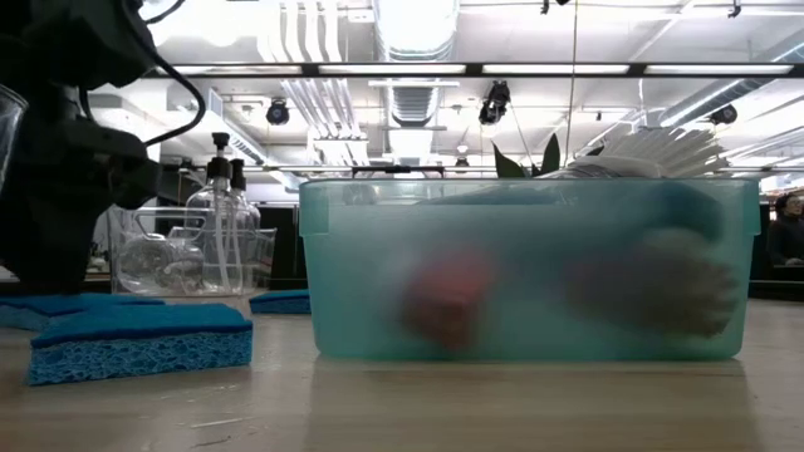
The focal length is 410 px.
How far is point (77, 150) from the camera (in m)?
0.251
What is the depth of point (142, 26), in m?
0.322
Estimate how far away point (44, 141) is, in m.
0.251
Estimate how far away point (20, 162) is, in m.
0.284
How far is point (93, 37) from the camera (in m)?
0.283
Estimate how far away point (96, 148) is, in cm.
26.1
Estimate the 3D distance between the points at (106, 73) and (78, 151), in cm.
9.5
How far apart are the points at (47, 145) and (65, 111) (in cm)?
9.1
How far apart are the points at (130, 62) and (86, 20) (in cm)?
3.6
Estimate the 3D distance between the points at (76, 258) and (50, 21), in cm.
16.4
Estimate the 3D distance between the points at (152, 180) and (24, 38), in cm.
12.7
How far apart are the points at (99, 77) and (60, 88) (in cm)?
3.8
